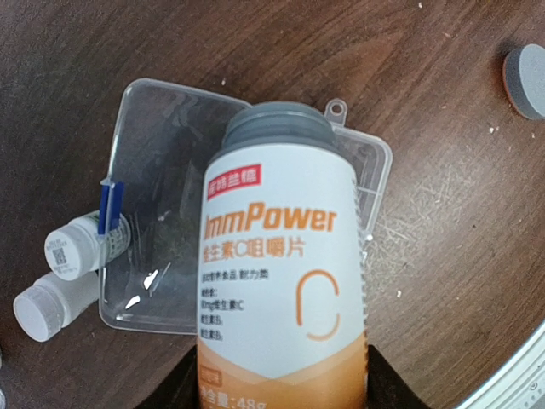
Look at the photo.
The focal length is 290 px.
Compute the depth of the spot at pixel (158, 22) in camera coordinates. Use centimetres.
approx. 13.4 cm
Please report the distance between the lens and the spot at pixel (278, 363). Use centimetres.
approx. 5.8 cm
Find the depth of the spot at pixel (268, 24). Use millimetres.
approx. 135 mm
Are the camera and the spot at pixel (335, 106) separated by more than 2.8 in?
yes
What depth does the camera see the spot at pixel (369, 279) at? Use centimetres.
approx. 16.3 cm
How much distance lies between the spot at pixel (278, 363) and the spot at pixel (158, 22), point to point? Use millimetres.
approx. 180 mm
